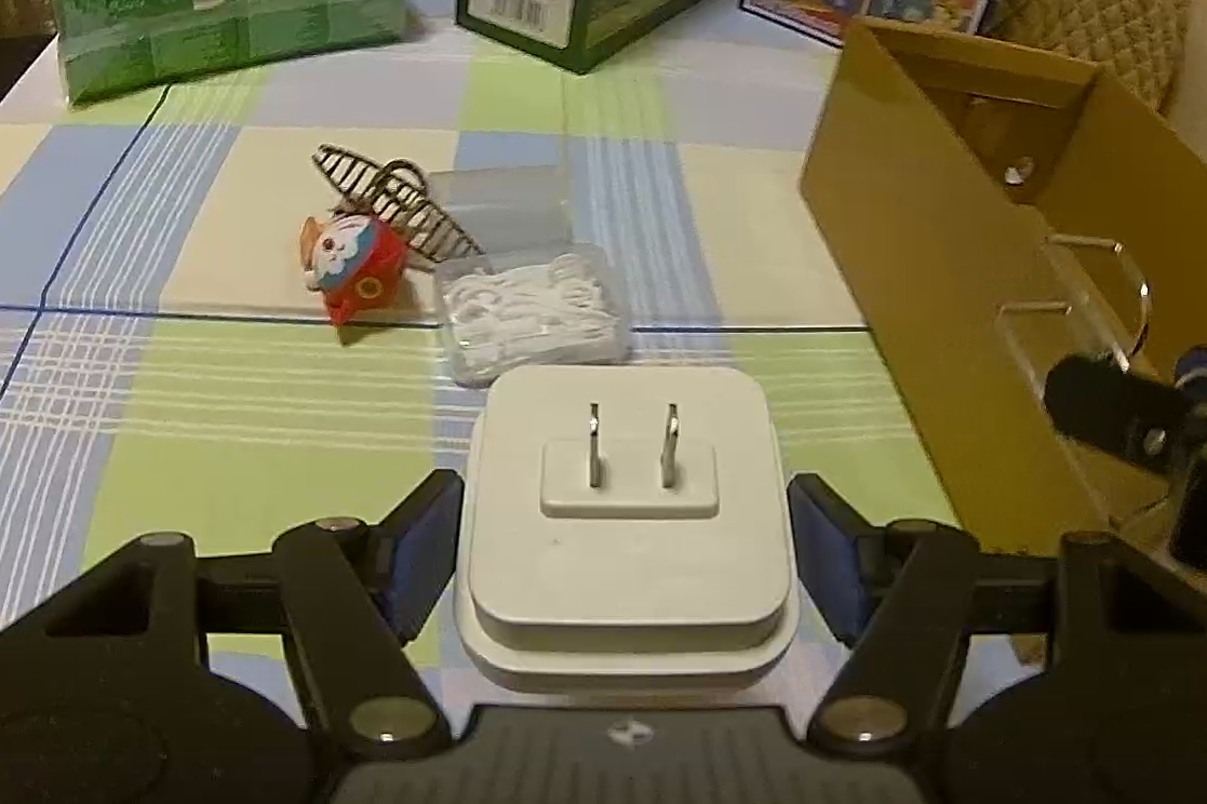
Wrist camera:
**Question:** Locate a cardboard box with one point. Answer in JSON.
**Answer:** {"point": [954, 276]}

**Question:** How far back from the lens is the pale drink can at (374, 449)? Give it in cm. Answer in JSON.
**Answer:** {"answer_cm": null}

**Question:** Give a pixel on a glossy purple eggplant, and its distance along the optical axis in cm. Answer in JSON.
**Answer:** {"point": null, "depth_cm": null}

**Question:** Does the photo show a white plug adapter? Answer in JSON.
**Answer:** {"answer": true}

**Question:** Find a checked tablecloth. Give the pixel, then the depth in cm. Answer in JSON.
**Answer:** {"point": [111, 384], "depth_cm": 31.3}

